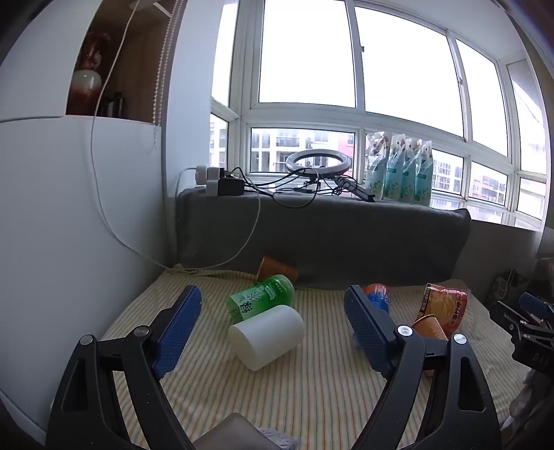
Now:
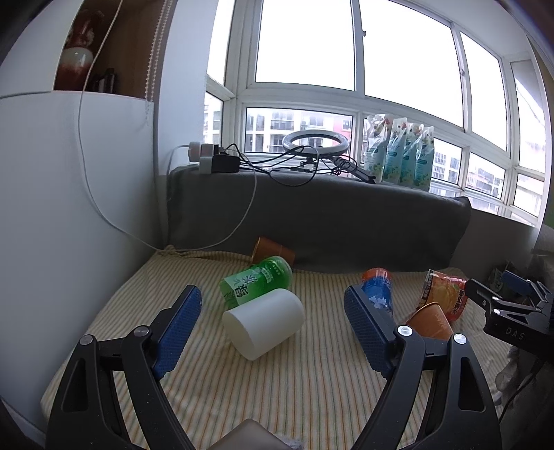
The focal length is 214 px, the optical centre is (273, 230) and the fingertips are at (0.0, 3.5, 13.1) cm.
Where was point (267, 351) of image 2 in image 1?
[270, 363]
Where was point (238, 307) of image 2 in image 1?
[243, 322]
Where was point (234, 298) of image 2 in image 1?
[239, 314]
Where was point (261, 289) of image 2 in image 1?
[265, 305]
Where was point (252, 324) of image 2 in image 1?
[256, 336]
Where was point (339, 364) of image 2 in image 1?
[337, 376]
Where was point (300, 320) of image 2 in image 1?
[301, 333]
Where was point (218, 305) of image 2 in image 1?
[225, 321]
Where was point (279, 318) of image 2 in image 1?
[281, 332]
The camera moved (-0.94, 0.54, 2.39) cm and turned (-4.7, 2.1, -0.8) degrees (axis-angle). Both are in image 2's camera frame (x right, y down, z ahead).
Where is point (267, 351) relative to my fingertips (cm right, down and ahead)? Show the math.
In image 1: (270, 363)
Lens distortion: too large to triangulate
Depth by eye ≈ 26.0 cm
Right of the camera ≈ -0.8 cm
Down from the camera ≈ 16.8 cm
Offset = (right, down, depth) - fingertips = (-0.8, 16.8, 26.0) - (0.0, 3.5, 13.1) = (-0.8, 13.3, 12.9) cm
Between the fingers? no
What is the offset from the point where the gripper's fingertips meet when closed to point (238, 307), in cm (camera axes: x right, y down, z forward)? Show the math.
In image 1: (243, 322)
Lens distortion: small
Corrected for the turn = (243, 322) rotated by (4.7, -2.1, 0.8) degrees = (235, 302)
Shift in y = 302 - 307 = -5 px, too small to triangulate
Depth by eye ≈ 25.2 cm
Right of the camera ≈ -4.4 cm
Down from the camera ≈ 9.7 cm
Offset = (right, down, depth) - fingertips = (-4.4, 9.7, 25.2) - (0.0, 3.5, 13.1) = (-4.4, 6.2, 12.1) cm
Between the fingers? no
